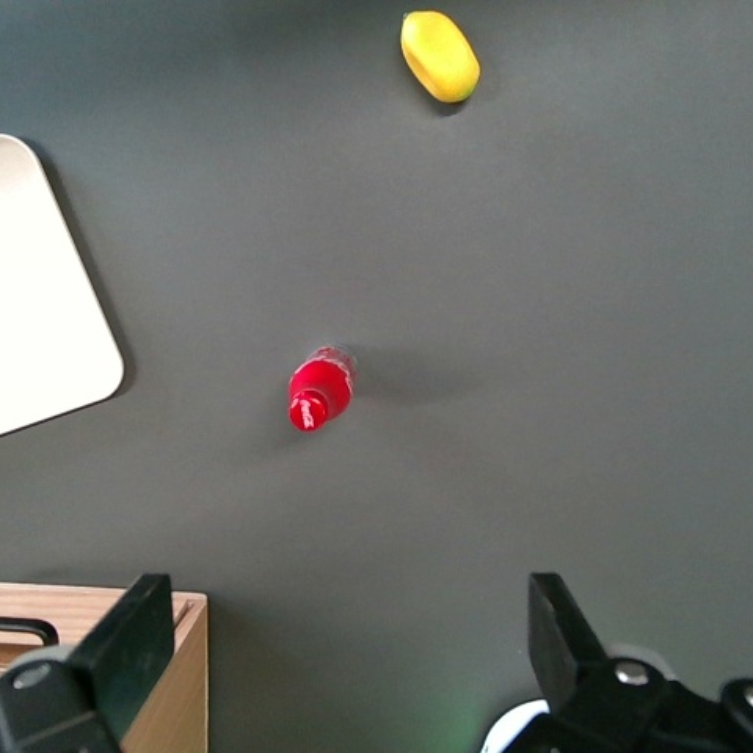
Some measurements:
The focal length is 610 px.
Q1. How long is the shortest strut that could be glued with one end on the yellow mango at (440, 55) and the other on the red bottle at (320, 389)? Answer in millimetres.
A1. 243

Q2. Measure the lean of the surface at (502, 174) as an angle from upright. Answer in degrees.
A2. 90

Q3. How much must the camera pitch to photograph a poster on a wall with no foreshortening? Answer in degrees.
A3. 81

